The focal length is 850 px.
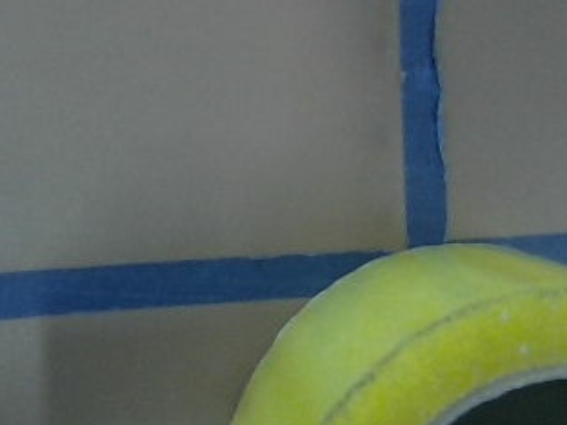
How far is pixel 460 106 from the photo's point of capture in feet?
0.651

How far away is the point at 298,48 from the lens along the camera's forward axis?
0.623 ft

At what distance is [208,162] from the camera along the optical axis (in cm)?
19.0

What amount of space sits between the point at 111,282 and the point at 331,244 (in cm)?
5.0

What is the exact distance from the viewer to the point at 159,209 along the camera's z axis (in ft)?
0.621

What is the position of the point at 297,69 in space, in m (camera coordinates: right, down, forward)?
(0.003, -0.032, 0.190)

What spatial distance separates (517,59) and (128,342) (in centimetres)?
11.1

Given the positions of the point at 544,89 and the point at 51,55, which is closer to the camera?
the point at 51,55

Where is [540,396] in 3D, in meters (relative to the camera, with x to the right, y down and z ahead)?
(0.062, 0.044, 0.209)

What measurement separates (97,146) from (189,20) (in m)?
0.034

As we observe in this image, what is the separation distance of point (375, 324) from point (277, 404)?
0.086ft

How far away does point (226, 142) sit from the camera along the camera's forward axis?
19.0 centimetres

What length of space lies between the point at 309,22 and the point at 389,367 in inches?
3.22

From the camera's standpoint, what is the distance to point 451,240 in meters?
0.203

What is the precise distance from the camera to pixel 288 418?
16.1cm

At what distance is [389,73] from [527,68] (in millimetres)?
34

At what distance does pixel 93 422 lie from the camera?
0.193 metres

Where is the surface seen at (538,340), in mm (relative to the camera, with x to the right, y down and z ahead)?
(45, 22, 151)

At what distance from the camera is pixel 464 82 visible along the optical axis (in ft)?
0.649
